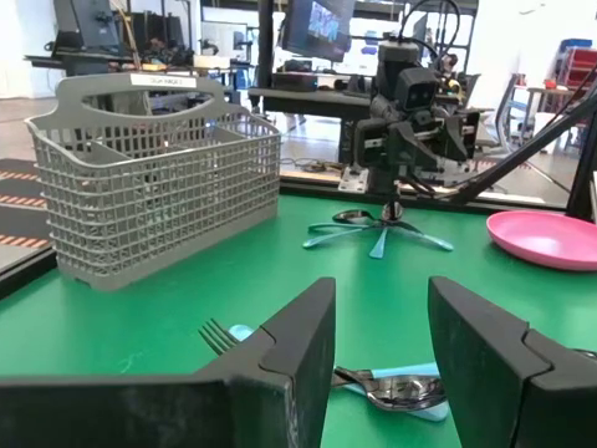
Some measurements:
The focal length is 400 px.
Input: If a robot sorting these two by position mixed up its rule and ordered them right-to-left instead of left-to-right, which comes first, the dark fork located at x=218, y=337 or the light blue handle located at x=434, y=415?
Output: The light blue handle.
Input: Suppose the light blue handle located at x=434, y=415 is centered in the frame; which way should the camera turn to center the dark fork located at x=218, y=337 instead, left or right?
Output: Left.
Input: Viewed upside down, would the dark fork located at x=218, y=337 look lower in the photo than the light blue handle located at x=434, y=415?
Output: Yes.
